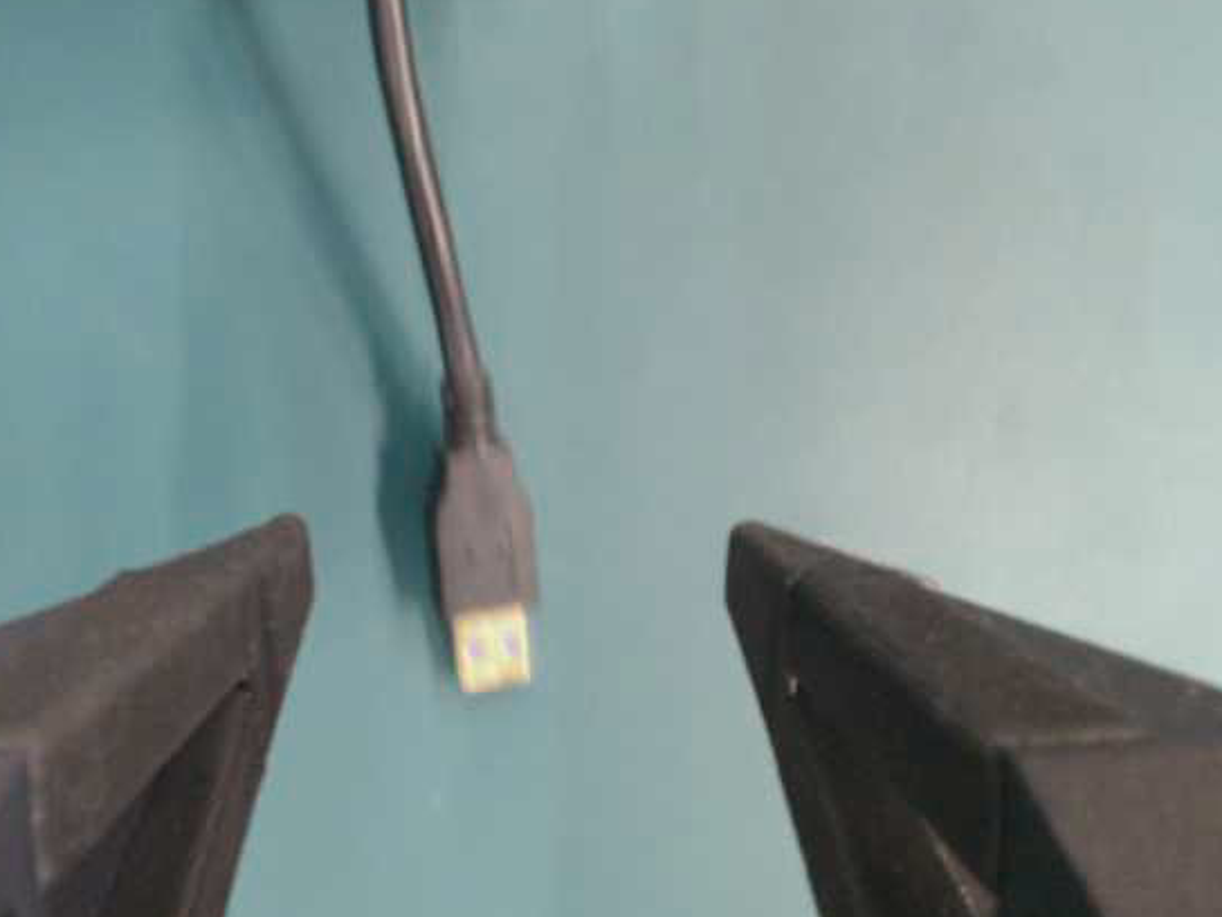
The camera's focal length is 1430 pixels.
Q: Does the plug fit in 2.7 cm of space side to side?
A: Yep
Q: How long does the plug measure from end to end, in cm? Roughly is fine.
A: Roughly 4 cm
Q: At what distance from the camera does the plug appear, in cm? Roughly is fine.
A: Roughly 23 cm
